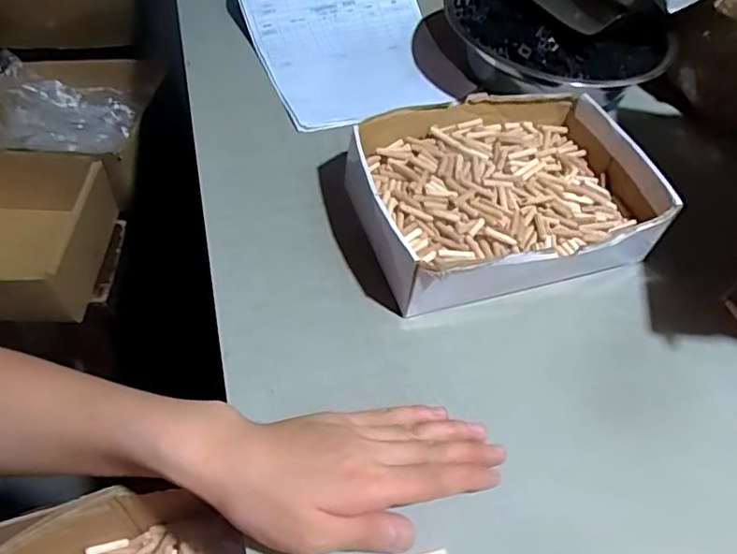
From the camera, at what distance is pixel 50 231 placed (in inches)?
32.86

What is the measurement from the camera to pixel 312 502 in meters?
0.311

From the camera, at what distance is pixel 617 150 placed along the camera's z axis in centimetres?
53.5

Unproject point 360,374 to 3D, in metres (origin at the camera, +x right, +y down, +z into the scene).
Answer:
(-0.006, 0.071, 0.419)

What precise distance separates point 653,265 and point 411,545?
0.322 m

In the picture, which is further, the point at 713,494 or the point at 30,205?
the point at 30,205

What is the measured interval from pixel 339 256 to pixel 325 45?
30.0 centimetres

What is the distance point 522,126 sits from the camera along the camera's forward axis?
0.552m

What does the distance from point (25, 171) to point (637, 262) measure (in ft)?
2.554

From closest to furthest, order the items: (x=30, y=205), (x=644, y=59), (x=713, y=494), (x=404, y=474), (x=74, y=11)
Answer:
(x=404, y=474)
(x=713, y=494)
(x=644, y=59)
(x=30, y=205)
(x=74, y=11)

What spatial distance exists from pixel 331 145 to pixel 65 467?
35.6 centimetres

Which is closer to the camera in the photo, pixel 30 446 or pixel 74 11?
pixel 30 446

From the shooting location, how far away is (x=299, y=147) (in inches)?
22.08

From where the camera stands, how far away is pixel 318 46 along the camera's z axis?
2.155 feet

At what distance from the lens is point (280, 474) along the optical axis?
12.38 inches

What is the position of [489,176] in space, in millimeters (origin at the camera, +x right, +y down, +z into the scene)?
(105, -87, 502)

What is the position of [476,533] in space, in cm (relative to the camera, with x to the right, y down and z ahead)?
(6.6, 15.8, 35.6)

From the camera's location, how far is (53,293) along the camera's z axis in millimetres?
667

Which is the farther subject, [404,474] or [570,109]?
[570,109]

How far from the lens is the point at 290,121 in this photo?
1.897 ft

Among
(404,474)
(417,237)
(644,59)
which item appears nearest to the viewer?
(404,474)

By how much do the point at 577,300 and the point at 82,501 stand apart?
39.3 cm

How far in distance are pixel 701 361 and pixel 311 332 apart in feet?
0.992
